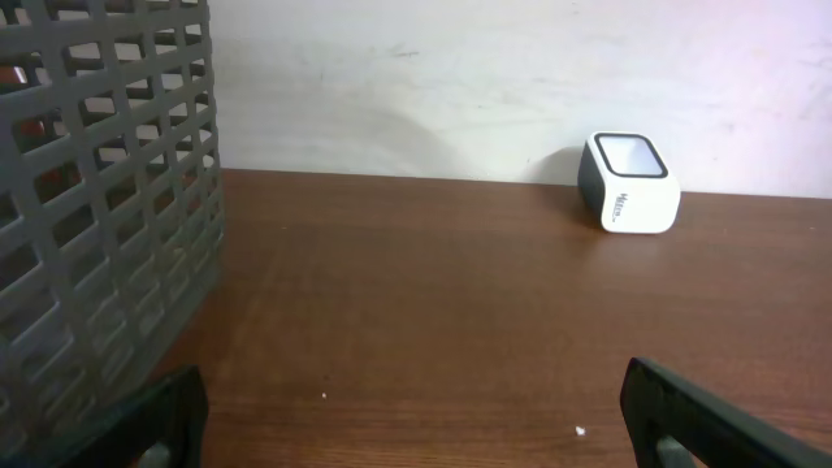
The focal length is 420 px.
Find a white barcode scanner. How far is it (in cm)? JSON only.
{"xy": [628, 183], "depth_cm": 48.1}
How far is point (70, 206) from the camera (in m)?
0.192
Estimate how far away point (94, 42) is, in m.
0.204
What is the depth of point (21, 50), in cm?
16.3
